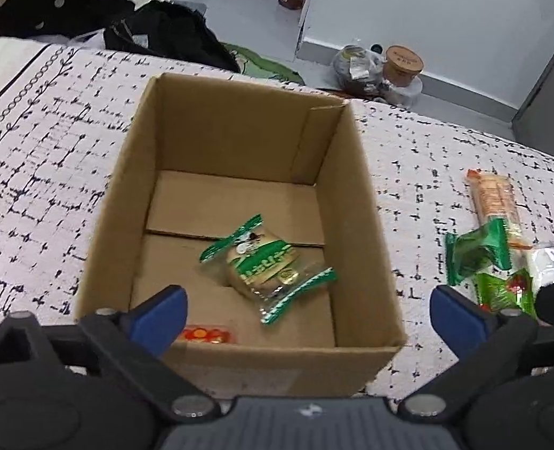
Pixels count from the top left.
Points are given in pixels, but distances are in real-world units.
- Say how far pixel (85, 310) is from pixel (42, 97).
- About 32.8 centimetres, straight-line.
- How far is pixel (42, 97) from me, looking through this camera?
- 37.3 centimetres.
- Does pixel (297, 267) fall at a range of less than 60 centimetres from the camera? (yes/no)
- yes
